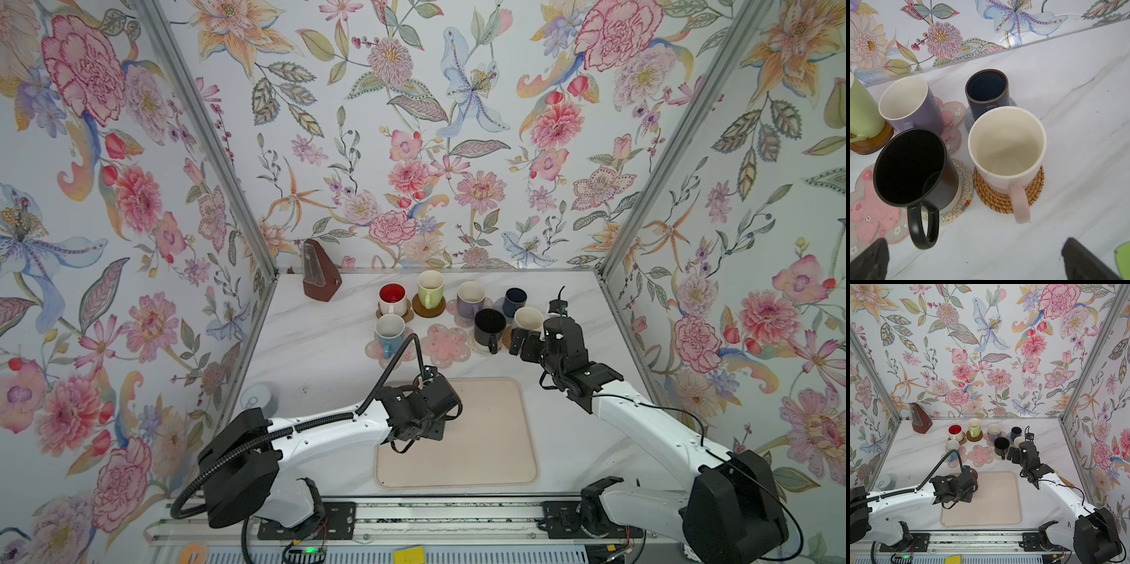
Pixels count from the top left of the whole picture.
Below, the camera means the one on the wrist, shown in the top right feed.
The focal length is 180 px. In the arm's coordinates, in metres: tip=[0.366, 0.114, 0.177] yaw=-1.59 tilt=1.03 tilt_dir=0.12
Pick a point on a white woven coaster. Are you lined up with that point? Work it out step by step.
White woven coaster: pixel (962, 200)
Going straight down, the gripper lands at: (999, 256)
Error right in the image ≈ -0.050 m
Error up in the image ≈ 0.070 m
Image right, in the arm's axes = (cos(yaw), sin(yaw)) = (cos(-1.59), sin(-1.59)) = (-0.019, -1.000)
Image up, in the arm's axes = (-sin(yaw), cos(yaw)) = (1.000, -0.019)
Move = error right × image right + error up × image up = -0.050 × (-0.019, -1.000) + 0.070 × (1.000, -0.019) = (0.071, 0.049) m
Target = tip + move = (0.366, 0.114) + (0.071, 0.049) = (0.437, 0.163) m
Length of the move = √(0.071² + 0.049²) = 0.086 m
Lined up (within 0.02 m)? 0.086 ≥ 0.02, so no
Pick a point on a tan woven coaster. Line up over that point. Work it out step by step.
Tan woven coaster: pixel (1036, 189)
Going straight down, the gripper lands at: (999, 256)
Error right in the image ≈ 0.061 m
Error up in the image ≈ 0.077 m
Image right, in the arm's axes = (cos(yaw), sin(yaw)) = (cos(-1.59), sin(-1.59)) = (-0.019, -1.000)
Image up, in the arm's axes = (-sin(yaw), cos(yaw)) = (1.000, -0.019)
Move = error right × image right + error up × image up = 0.061 × (-0.019, -1.000) + 0.077 × (1.000, -0.019) = (0.076, -0.062) m
Target = tip + move = (0.366, 0.114) + (0.076, -0.062) = (0.442, 0.052) m
Length of the move = √(0.076² + (-0.062)²) = 0.098 m
Lined up before the move (within 0.02 m)? 0.098 ≥ 0.02, so no
